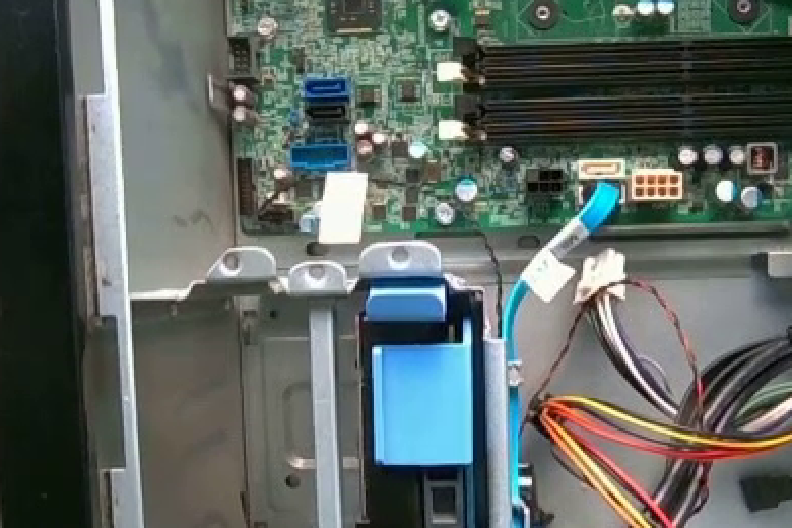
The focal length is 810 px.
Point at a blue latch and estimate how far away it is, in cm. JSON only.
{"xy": [423, 409], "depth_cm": 17.2}
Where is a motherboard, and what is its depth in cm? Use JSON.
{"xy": [490, 29], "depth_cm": 30.0}
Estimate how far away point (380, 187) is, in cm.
30.6
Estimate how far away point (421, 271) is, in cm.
16.9
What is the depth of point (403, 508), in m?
0.178
